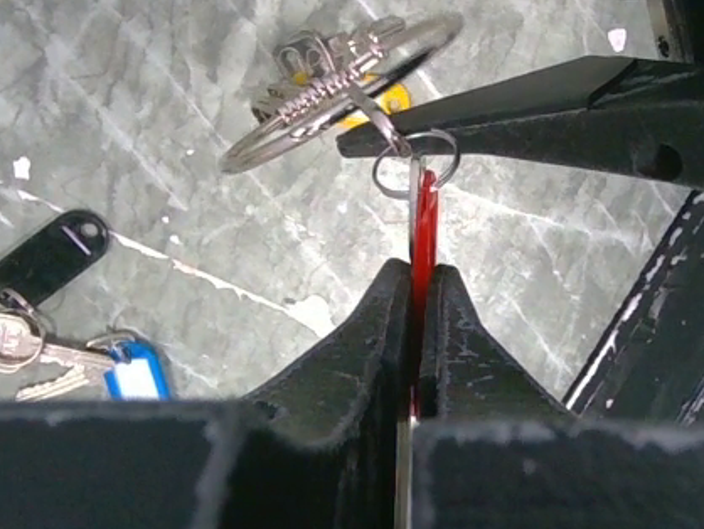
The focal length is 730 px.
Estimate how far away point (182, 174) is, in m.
0.284
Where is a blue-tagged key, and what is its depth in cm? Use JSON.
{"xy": [138, 374], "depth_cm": 29.2}
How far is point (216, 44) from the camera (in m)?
0.277
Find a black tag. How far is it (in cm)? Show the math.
Pixel: (54, 256)
Endpoints: (32, 237), (66, 283)
Size in pixels = sqrt((66 - 32)**2 + (283 - 237)**2) = 57 px
Real size ~ 2.1 cm
Distance = focal length * real size / size in pixels = 730 * 2.1 / 57 = 26.9 cm
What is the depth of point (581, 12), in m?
0.309
